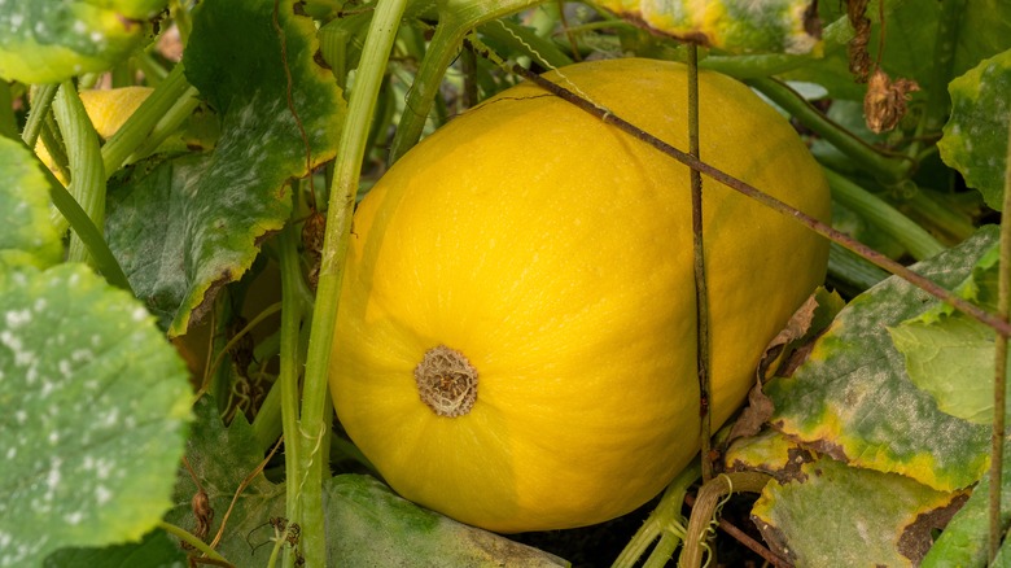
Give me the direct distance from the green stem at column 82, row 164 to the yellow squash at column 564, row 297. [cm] 24.3 cm
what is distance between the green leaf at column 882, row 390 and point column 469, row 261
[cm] 19.1 cm
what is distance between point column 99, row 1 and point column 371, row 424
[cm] 25.6 cm
